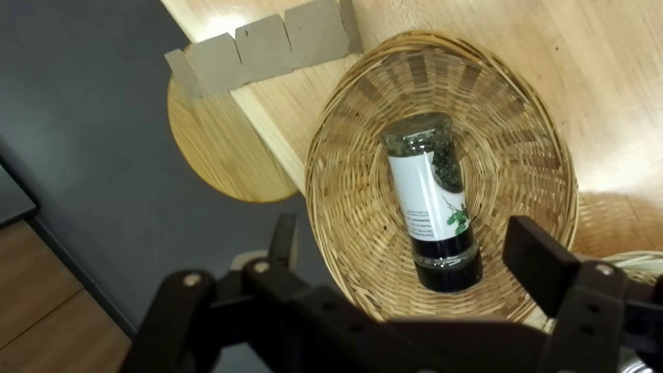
- How far back from the lens is the brown wicker basket at (351, 171)? Reply in plain English.
- Estimated at 306 millimeters.
- How far back from the lens is the spot at pixel (548, 213)? Reply in plain English.
- Estimated at 252 millimeters.
- How far back from the lens is the spot at pixel (571, 103)? Reply in plain English.
- Estimated at 262 millimeters.
- How far back from the lens is the spot at pixel (17, 48)? Reply in plain English.
- Estimated at 1616 millimeters.
- How far back from the lens is the spot at pixel (580, 110)? Reply in plain English.
- Estimated at 263 millimeters.
